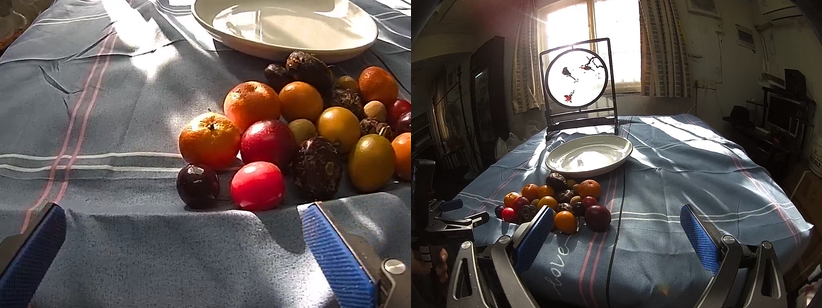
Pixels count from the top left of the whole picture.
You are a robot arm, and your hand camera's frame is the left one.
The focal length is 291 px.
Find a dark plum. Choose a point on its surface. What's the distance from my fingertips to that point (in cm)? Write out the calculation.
Where the fingertips would meet: pixel (183, 201), depth ≈ 13.1 cm
Dark plum: pixel (197, 186), depth ≈ 17.4 cm
Ahead = object depth − fingertip depth = 17.4 − 13.1 = 4.3 cm
Right of the fingertips ≈ 0.9 cm
Down from the fingertips ≈ 0.2 cm
Straight-line distance = √(ahead² + right² + down²) = √(4.3² + 0.9² + 0.2²) = 4.4 cm
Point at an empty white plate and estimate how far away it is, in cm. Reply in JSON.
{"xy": [286, 20], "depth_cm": 38.2}
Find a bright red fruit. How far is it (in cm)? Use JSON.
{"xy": [257, 186], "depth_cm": 16.4}
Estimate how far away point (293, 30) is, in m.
0.359
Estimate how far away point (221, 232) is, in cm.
15.4
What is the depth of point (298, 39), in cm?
34.0
